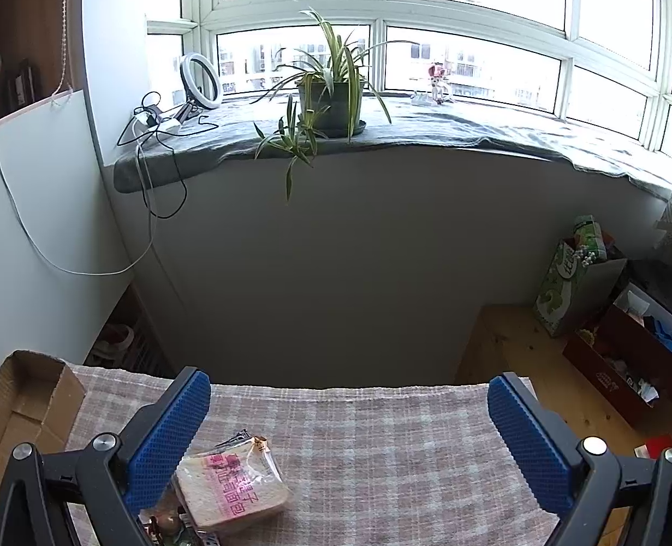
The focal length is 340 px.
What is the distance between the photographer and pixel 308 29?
1.090 m

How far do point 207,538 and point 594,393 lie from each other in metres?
0.841

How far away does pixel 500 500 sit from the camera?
0.274 metres

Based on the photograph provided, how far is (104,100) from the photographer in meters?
0.579

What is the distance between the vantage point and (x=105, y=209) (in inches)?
26.30

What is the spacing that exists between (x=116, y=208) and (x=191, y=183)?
9.14 inches

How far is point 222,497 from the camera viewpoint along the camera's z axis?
0.255 meters

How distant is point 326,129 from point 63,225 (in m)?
0.585

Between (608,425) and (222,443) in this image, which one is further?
(608,425)

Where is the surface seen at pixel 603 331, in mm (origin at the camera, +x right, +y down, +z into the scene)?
(653, 141, 623)

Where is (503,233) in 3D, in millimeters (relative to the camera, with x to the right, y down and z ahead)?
(396, -94, 725)

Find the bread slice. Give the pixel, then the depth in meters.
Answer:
(231, 496), 0.257 meters

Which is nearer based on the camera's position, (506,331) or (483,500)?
(483,500)

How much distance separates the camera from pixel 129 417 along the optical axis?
0.359 m

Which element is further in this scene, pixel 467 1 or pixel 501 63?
pixel 501 63

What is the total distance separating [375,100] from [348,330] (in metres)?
0.777

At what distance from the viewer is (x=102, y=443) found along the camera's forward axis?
0.063m

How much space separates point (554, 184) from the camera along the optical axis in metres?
0.643
